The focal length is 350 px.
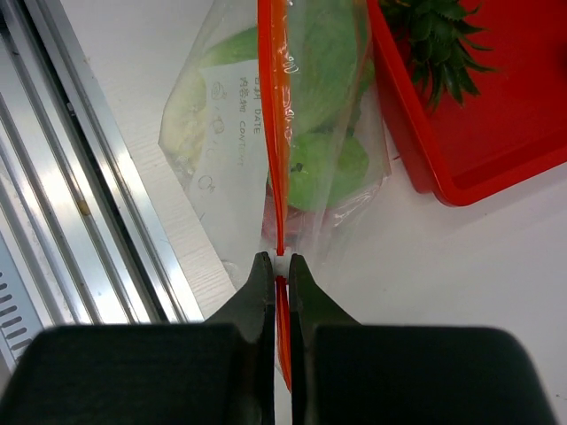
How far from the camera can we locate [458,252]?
13.93 inches

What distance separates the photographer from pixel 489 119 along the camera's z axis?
35.9 centimetres

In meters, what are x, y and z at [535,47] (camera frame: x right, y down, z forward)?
(0.266, -0.181, 0.368)

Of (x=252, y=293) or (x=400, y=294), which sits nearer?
(x=252, y=293)

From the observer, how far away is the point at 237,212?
0.18m

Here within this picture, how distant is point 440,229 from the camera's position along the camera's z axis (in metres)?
0.35

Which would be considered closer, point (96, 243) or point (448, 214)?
point (96, 243)

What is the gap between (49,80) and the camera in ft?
1.07

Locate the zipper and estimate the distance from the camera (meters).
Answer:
(273, 133), 0.138 meters

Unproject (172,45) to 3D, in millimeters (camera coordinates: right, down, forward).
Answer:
(-112, -166, 335)

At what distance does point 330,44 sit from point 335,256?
20.5 centimetres

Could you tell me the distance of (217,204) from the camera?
0.623 feet

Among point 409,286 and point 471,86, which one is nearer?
point 471,86

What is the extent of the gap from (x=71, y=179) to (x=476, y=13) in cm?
44.0

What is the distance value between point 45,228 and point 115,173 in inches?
3.15

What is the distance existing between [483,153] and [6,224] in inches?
18.36

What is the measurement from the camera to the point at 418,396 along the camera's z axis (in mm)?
30

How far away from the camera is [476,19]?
36.3cm
